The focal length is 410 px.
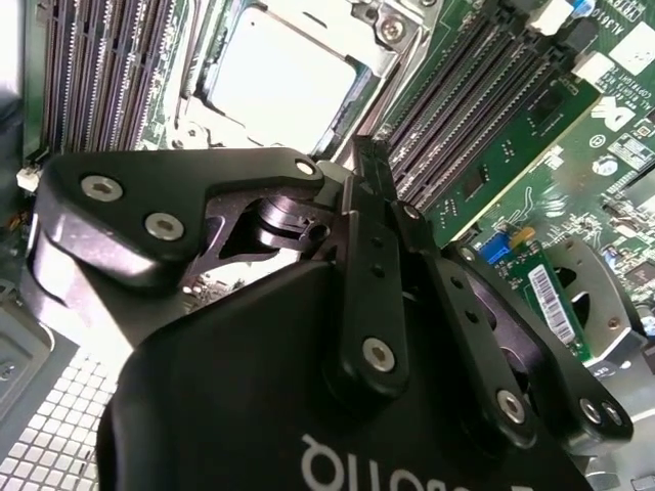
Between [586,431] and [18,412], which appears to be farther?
[18,412]

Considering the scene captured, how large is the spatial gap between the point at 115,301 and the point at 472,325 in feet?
0.236

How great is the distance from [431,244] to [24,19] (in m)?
0.162

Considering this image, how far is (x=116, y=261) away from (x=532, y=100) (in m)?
0.135

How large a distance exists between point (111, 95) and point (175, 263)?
0.393 ft

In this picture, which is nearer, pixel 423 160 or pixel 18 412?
pixel 423 160

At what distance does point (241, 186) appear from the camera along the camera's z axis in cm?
9.8

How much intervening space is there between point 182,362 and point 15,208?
192 millimetres

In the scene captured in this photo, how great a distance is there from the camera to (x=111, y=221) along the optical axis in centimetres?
6.9

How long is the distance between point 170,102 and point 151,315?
0.112m

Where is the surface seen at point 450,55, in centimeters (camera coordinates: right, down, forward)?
(4.1, -6.2, 13.3)

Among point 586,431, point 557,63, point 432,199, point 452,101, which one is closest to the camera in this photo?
point 586,431

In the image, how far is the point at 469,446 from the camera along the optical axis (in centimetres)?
7.1

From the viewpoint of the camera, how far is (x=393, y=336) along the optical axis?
0.248 ft

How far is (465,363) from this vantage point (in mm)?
79

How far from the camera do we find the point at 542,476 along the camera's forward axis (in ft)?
0.241

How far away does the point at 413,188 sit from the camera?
0.167 metres

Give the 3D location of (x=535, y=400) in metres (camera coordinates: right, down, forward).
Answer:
(0.051, 0.038, 0.098)

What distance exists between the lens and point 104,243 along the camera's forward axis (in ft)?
0.224

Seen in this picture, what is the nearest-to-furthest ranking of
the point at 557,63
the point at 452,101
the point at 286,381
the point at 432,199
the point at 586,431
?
1. the point at 286,381
2. the point at 586,431
3. the point at 557,63
4. the point at 452,101
5. the point at 432,199

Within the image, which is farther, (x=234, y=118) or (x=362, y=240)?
(x=234, y=118)

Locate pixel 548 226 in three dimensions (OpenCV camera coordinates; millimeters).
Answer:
(97, -8, 176)

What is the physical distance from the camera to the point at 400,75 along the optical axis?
14.0cm
